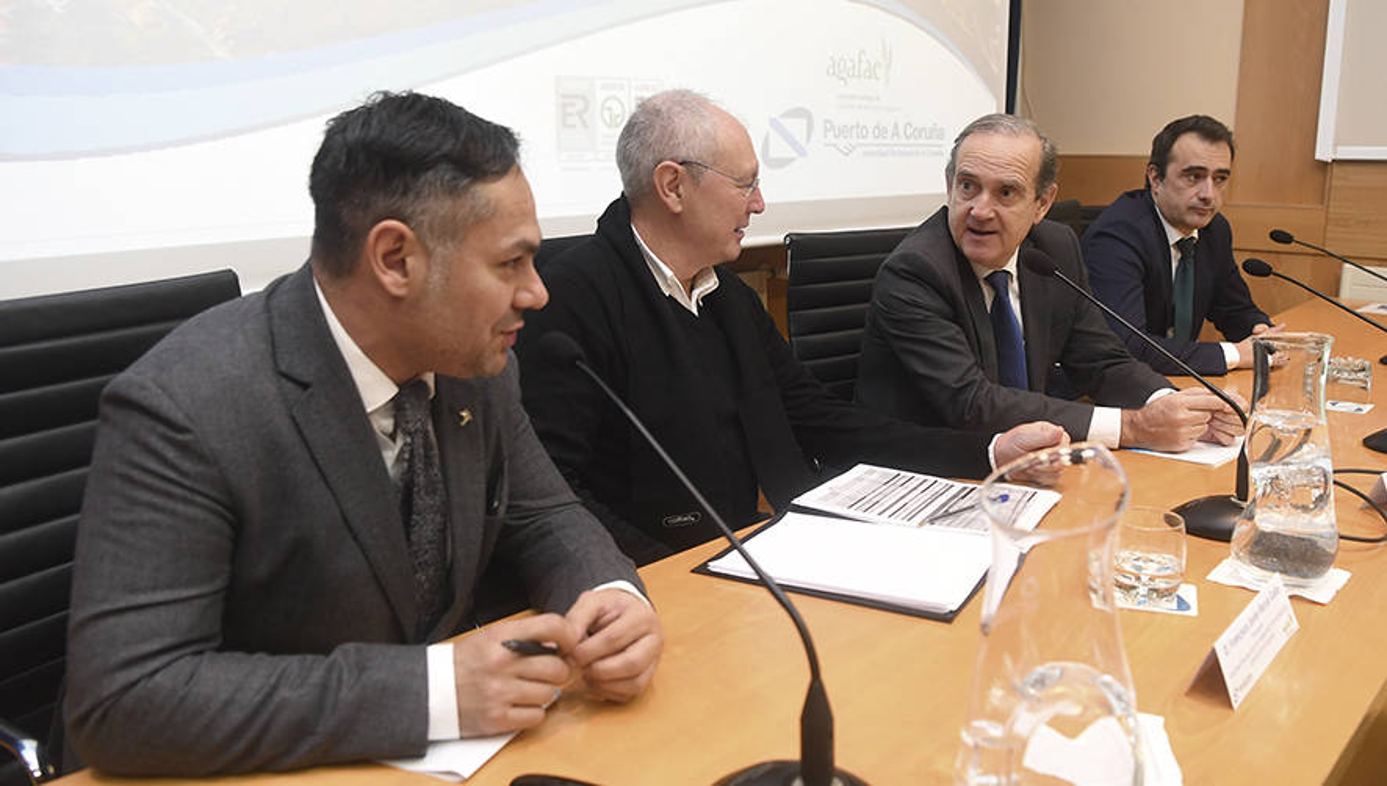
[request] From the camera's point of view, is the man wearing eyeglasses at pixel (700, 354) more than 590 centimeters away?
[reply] nope
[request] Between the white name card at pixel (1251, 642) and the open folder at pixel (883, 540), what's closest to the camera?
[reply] the white name card
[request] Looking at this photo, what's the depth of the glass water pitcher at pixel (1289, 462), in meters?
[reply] approximately 1.665 meters
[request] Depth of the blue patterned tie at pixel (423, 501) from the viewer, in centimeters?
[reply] approximately 158.1 centimeters
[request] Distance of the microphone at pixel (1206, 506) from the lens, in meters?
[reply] approximately 1.858 meters
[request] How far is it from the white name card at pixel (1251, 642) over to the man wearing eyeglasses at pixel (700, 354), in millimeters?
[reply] approximately 1167 millimeters
